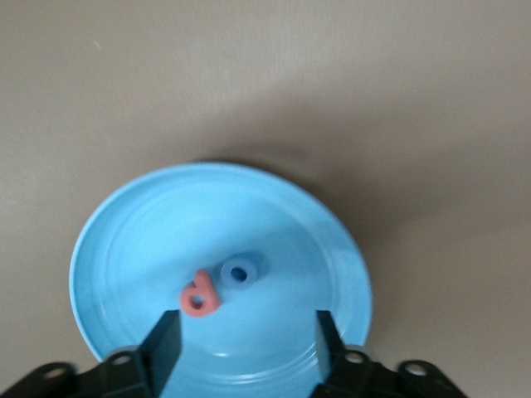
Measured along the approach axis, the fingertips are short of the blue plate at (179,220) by two inches.
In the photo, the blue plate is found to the left of the gripper.
